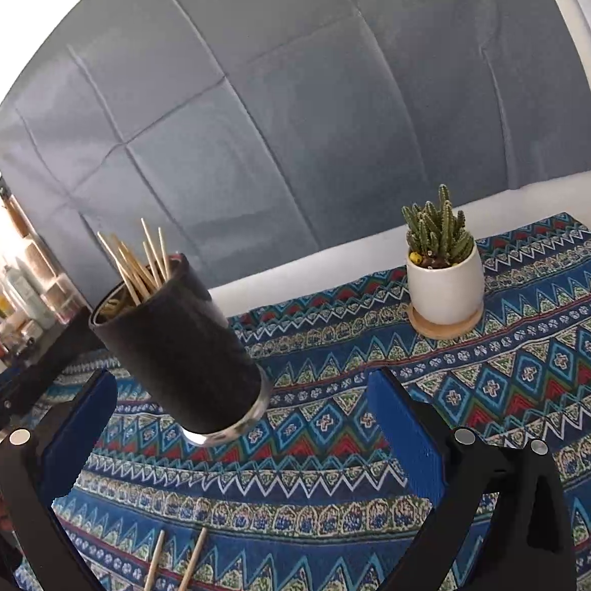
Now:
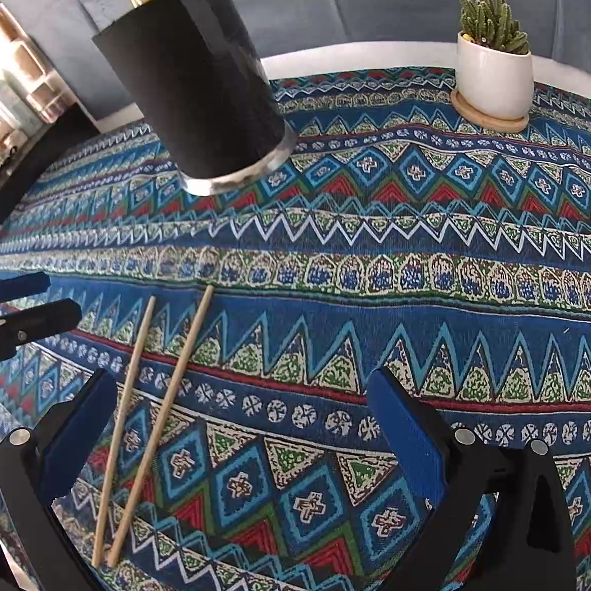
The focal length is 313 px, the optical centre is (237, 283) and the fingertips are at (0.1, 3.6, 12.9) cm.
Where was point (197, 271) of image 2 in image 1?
[195, 516]
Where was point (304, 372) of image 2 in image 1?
[271, 589]
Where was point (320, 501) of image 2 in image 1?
out of view
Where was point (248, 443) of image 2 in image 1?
out of view
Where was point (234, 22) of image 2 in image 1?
[208, 306]
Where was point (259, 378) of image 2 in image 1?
out of view
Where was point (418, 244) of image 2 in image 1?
[361, 493]
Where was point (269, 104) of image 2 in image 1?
[245, 375]
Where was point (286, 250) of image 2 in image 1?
[259, 502]
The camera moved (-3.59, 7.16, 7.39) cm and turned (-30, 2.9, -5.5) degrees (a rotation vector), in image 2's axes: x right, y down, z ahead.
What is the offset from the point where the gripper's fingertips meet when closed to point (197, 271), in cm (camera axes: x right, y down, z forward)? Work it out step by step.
Match in image 1: (195, 516)
Lens distortion: too large to triangulate
Estimated depth ≈ 21.0 cm
Right of the camera = (x - centre x) · depth / focal length = (197 - 237) · 21.0 / 313 = -2.7 cm
Down from the camera = (y - centre y) · depth / focal length = (271 - 283) · 21.0 / 313 = -0.8 cm
From the fingertips = (right, down, depth) - fingertips = (-2.7, -0.8, 21.0) - (0.1, 3.6, 12.9) = (-2.8, -4.4, 8.1) cm
Between the fingers? no
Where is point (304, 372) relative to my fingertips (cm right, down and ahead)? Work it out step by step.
Match in image 1: (271, 589)
Lens distortion: large, but it has little effect on this depth
With the camera's turn undone = (271, 589) rotated by (30, -2.9, 5.5) degrees = (233, 364)
Parallax in x = 233 - 304 = -71 px
Pixels from centre = 233 - 237 = -4 px
Depth = (focal length · move right - pixels from centre · move ahead) / parallax = (313 · (-3.59) - (-4) · 7.39) / (-71) = (-1123.67 - (-29.56)) / (-71) = -1094.11 / (-71) = 15.4 cm
Right of the camera ≈ 3.4 cm
Down from the camera ≈ 4.6 cm
From the fingertips = (right, down, depth) - fingertips = (3.4, 4.6, 15.4) - (0.1, 3.6, 12.9) = (3.3, 1.0, 2.5) cm
Between the fingers? no
